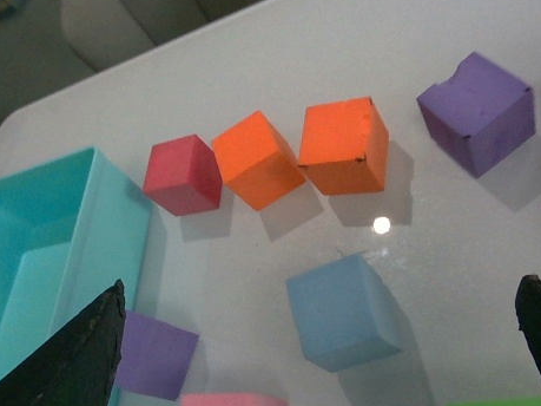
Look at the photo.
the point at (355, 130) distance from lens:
392 millimeters
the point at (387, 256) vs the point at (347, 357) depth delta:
62 millimeters
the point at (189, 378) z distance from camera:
434 millimeters
